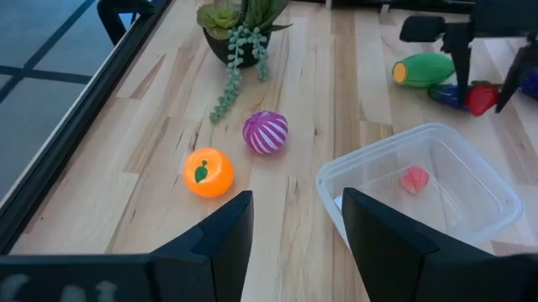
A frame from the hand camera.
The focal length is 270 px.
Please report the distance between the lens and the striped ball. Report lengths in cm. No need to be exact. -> 31
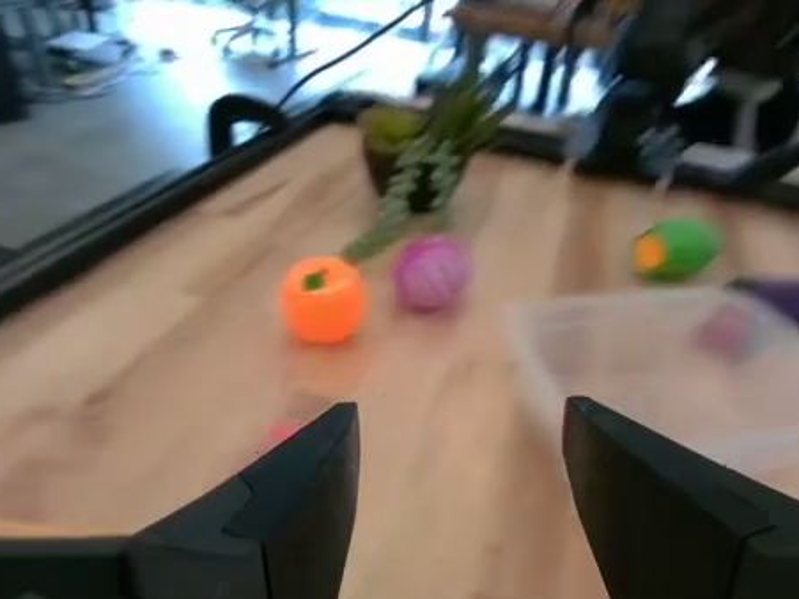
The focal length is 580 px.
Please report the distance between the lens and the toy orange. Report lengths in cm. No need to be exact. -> 34
